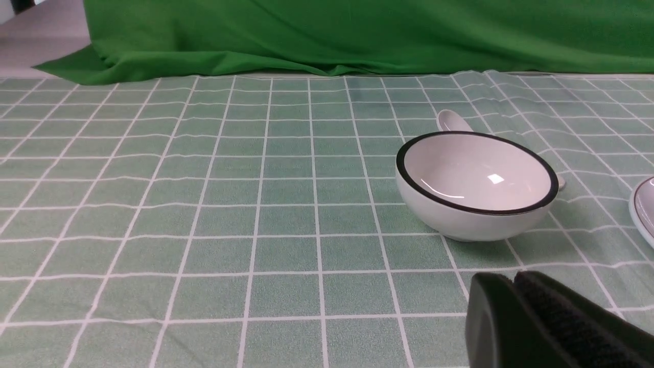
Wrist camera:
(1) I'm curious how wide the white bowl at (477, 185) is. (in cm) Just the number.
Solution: 11.0
